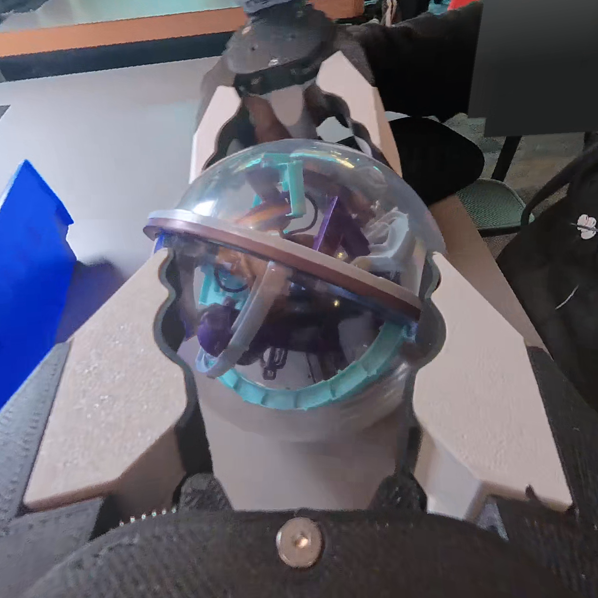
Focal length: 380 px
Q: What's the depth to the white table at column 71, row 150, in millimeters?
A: The camera is 474 millimeters from the white table at column 71, row 150.
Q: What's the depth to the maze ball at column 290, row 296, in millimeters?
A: The camera is 127 millimeters from the maze ball at column 290, row 296.
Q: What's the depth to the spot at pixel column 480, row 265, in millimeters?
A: The camera is 314 millimeters from the spot at pixel column 480, row 265.
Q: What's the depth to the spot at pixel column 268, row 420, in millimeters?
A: The camera is 152 millimeters from the spot at pixel column 268, row 420.
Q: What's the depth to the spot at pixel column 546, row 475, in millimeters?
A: The camera is 63 millimeters from the spot at pixel column 546, row 475.
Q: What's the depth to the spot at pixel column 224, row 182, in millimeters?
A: The camera is 152 millimeters from the spot at pixel column 224, row 182.
